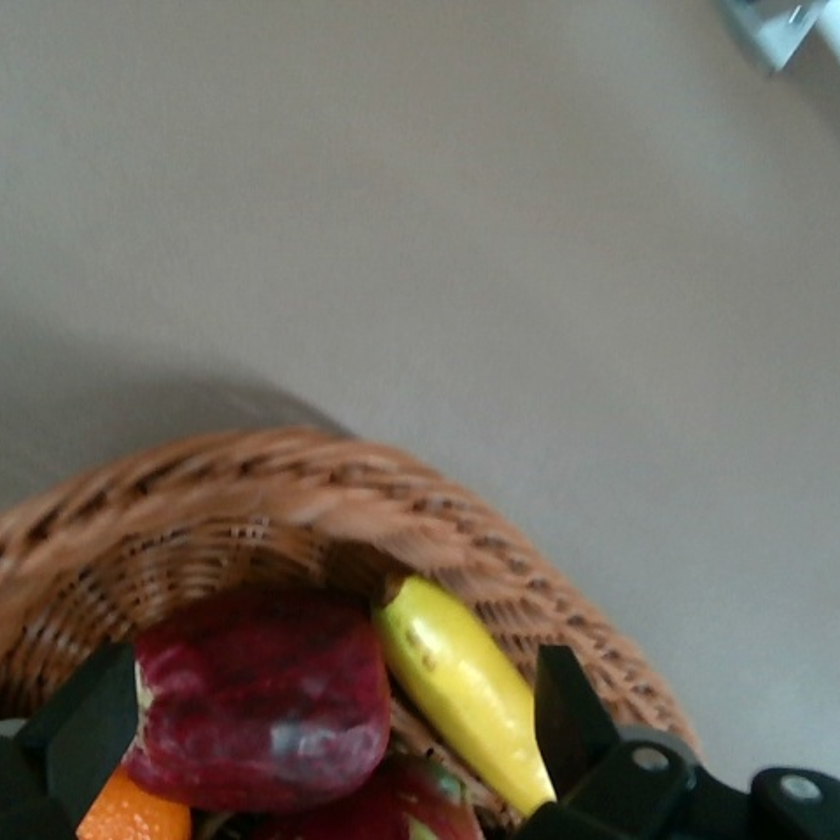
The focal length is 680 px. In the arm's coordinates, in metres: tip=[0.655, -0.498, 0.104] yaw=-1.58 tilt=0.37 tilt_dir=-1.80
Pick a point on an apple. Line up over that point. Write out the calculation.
Apple: pixel (263, 702)
Going straight down, the gripper lands at: (282, 595)
Offset right in the picture ≈ -0.013 m
Offset up in the picture ≈ -0.019 m
Picture right, in the arm's axes = (cos(yaw), sin(yaw)) = (cos(-1.58), sin(-1.58)) = (-0.009, -1.000)
Picture up, in the arm's axes = (-sin(yaw), cos(yaw)) = (1.000, -0.009)
Move = offset right × picture right + offset up × picture up = -0.013 × (-0.009, -1.000) + (-0.019) × (1.000, -0.009) = (-0.019, 0.013) m
Goal = tip + move = (0.655, -0.498) + (-0.019, 0.013) = (0.636, -0.485) m
Length of the move = √((-0.019)² + 0.013²) = 0.023 m
Lined up already (within 0.02 m)? 0.023 ≥ 0.02, so no
